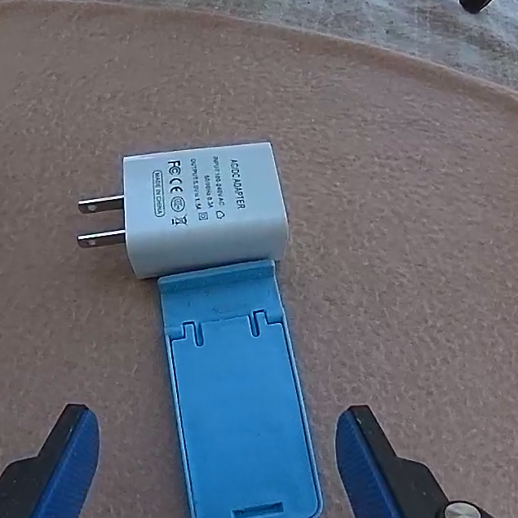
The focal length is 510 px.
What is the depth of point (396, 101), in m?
0.186
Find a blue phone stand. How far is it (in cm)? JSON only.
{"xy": [242, 412], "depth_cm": 13.8}
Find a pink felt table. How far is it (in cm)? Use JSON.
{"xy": [499, 289], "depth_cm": 15.3}
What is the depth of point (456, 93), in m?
0.188
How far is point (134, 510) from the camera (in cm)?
13.2
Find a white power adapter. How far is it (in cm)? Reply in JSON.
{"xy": [205, 208], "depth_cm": 14.1}
